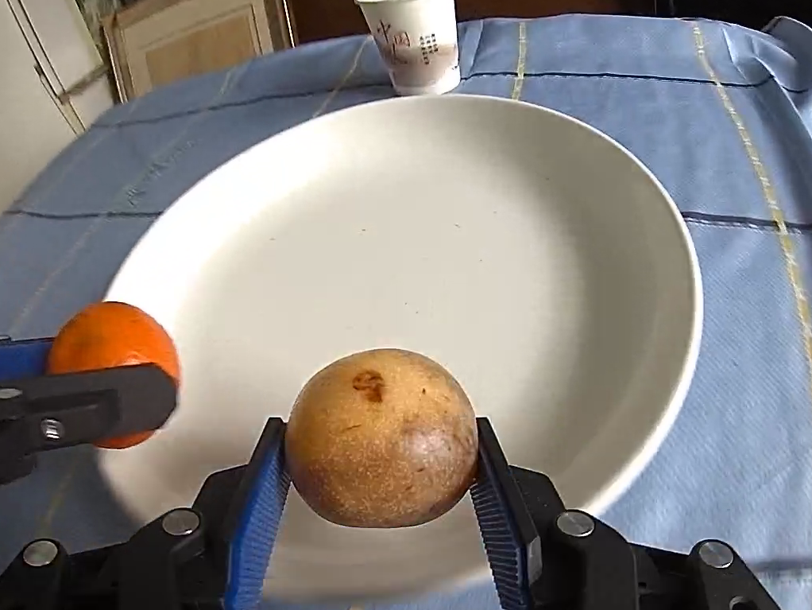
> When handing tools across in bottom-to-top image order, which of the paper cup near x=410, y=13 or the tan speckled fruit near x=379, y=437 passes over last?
the paper cup
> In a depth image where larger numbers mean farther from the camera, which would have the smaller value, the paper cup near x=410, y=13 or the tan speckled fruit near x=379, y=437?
the tan speckled fruit
